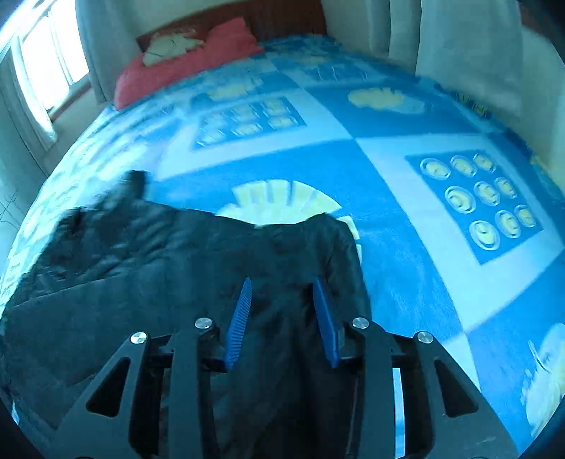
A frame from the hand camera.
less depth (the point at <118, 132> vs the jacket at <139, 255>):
the jacket at <139, 255>
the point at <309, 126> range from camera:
267 millimeters
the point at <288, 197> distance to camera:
197 millimeters
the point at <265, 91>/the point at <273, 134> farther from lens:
the point at <265, 91>
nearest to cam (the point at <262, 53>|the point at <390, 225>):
the point at <390, 225>
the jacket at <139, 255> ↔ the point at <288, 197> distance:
144 millimeters
